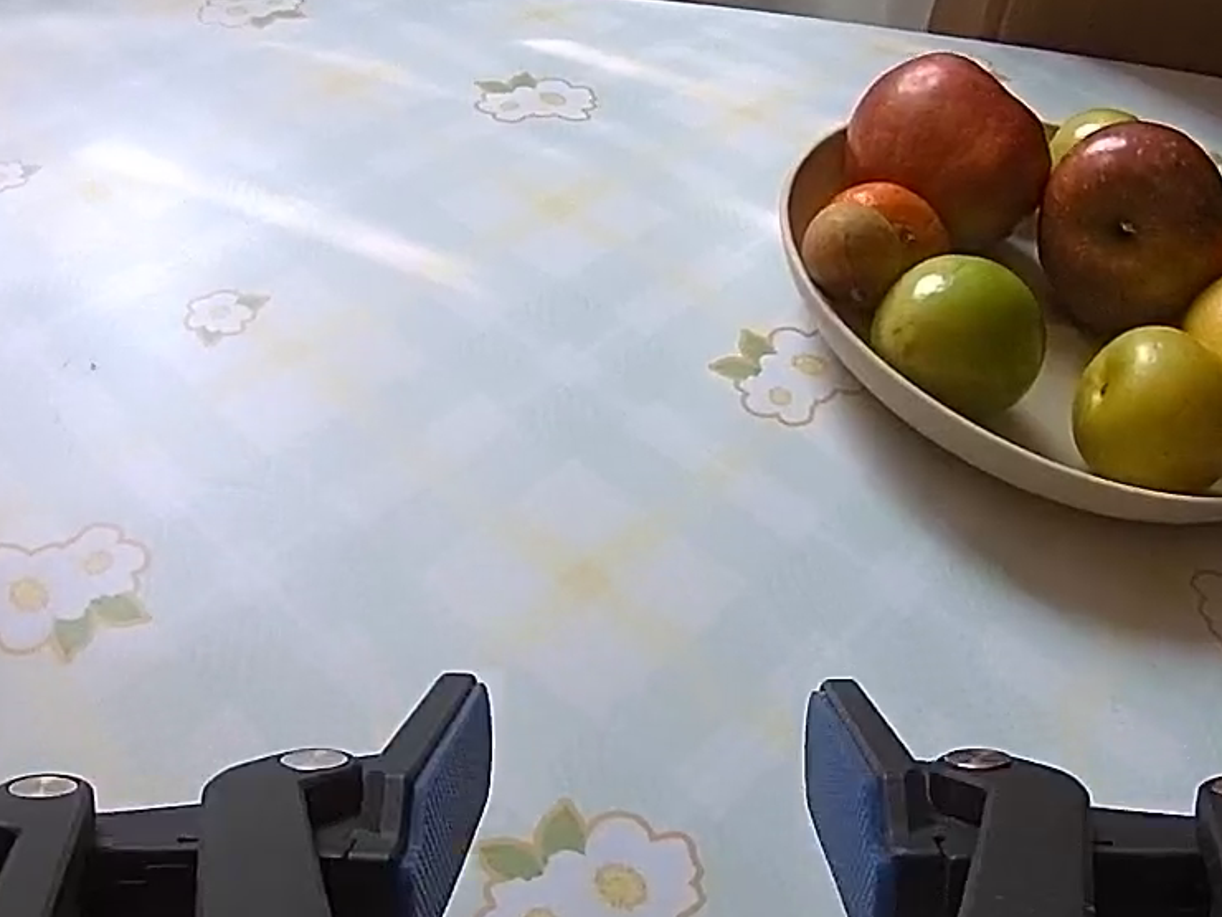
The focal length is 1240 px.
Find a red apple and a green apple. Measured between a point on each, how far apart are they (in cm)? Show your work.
Red apple: pixel (933, 126), depth ≈ 36.5 cm
Green apple: pixel (961, 327), depth ≈ 30.9 cm
Difference in the image plane ≈ 6.6 cm
Depth difference = 36.5 − 30.9 = 5.6 cm
Straight-line distance = √(difference in the image plane² + depth difference²) = √(6.6² + 5.6²) = 8.7 cm
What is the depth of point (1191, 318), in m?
0.339
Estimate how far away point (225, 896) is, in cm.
7.9
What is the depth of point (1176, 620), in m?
0.301
